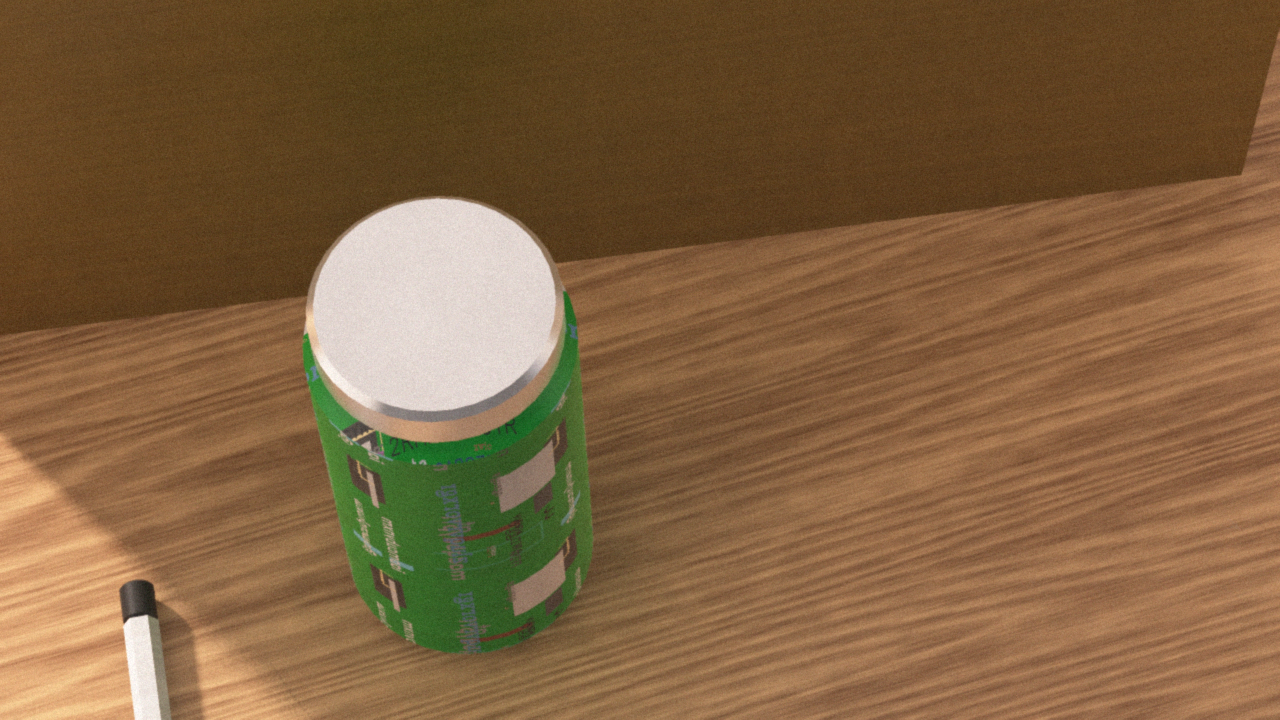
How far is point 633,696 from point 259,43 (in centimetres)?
20.9

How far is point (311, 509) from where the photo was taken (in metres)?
0.98

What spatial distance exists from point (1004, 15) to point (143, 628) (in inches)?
11.51

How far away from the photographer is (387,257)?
0.86 metres

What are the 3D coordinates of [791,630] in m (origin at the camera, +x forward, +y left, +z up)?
(0.964, -0.043, -0.076)

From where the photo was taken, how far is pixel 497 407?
839 millimetres

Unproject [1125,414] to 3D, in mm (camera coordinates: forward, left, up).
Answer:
(994, -140, -16)

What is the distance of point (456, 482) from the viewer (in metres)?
0.86

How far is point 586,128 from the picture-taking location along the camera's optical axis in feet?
3.14

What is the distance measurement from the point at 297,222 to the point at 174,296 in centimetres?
5.2

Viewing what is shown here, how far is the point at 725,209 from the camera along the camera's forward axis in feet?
3.30

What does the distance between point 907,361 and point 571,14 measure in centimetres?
16.4

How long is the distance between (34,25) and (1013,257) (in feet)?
1.00

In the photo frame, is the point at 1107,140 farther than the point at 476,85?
Yes

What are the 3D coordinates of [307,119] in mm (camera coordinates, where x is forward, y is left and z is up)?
(934, 90, 65)

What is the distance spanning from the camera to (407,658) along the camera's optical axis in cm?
96.2

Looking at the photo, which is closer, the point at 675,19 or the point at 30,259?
the point at 675,19

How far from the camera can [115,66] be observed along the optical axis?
0.90 meters

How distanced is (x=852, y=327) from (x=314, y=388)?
0.21 metres

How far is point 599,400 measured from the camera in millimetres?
999
